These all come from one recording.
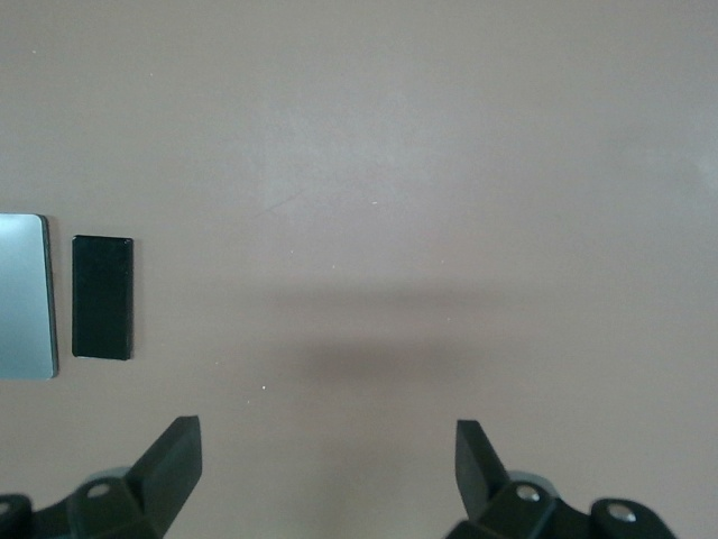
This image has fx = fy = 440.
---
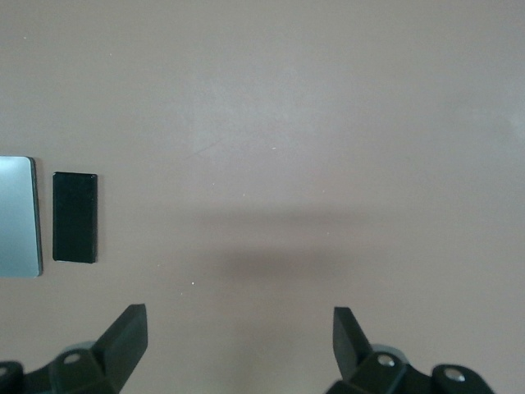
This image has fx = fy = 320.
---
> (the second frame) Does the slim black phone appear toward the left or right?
Left.
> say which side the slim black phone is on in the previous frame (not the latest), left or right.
Left.
